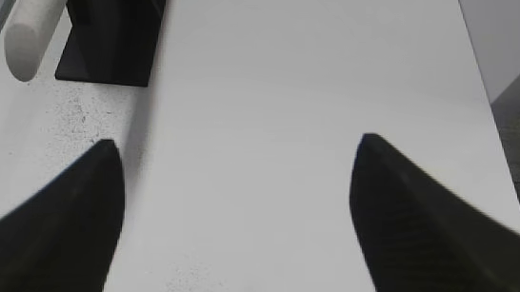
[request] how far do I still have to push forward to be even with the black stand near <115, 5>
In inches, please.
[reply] 10.7in.
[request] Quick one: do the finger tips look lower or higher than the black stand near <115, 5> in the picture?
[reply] Lower.
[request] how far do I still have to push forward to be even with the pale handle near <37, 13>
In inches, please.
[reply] 5.5in.
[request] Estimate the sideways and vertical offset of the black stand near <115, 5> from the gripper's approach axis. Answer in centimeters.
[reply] Left 9.7cm and down 3.0cm.
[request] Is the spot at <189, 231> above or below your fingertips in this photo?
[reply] Below.
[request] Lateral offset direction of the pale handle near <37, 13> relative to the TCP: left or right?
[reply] Left.
